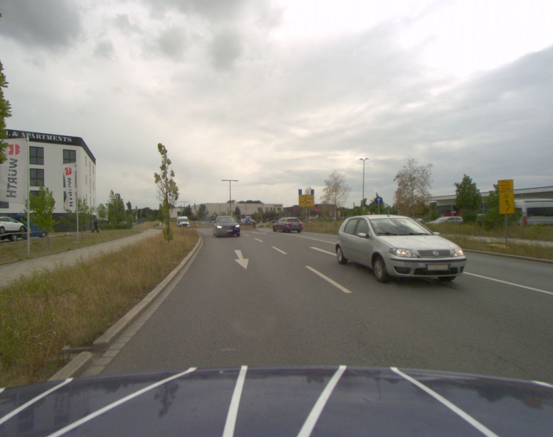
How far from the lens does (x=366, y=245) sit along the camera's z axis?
7.20 m

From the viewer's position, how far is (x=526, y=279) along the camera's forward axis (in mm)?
8002

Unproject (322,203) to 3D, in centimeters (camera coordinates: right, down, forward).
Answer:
(647, -224, 4397)

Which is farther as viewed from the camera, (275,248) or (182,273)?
(275,248)

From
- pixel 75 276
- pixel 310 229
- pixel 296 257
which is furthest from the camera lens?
pixel 310 229

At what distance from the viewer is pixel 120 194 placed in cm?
5148

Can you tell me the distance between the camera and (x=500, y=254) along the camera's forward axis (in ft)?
39.0

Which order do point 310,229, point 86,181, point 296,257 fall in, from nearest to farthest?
point 296,257 → point 310,229 → point 86,181

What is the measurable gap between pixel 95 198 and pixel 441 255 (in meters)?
61.6

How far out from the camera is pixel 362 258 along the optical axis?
286 inches

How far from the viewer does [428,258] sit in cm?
602

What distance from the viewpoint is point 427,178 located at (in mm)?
27523

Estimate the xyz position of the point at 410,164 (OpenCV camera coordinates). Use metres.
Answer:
(11.77, -4.81, 27.81)

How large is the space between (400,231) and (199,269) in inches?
239

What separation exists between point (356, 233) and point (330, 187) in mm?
34426

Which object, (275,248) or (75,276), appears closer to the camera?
(75,276)

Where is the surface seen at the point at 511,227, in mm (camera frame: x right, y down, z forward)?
(13999, 554, 19370)

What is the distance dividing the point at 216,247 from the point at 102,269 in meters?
7.62

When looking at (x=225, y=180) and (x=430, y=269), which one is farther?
(x=225, y=180)

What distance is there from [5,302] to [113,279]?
2.57m

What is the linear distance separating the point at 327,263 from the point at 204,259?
190 inches

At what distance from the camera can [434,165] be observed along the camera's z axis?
2767cm

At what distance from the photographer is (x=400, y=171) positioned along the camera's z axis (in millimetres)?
28357
